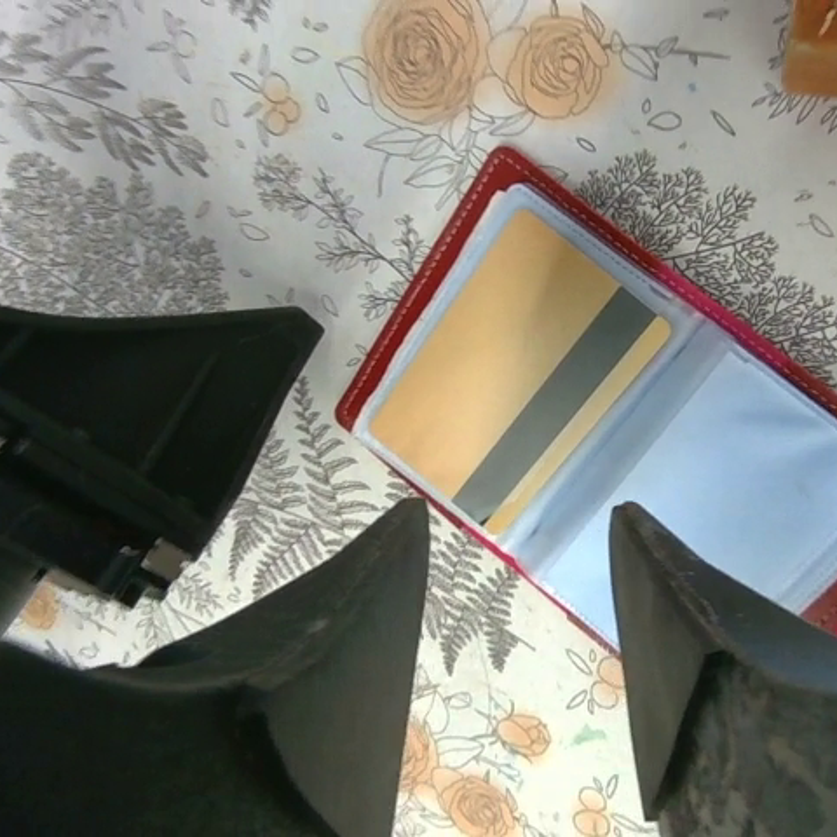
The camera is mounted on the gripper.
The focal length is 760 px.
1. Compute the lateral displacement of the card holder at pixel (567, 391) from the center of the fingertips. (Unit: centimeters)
The left/right gap between the gripper fingers and the card holder at pixel (567, 391) measures 1.4 cm to the right.
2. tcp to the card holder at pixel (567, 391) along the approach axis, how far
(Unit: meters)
The axial distance from the jaws to the card holder at pixel (567, 391) is 0.065 m.
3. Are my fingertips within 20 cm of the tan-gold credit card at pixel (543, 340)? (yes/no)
yes
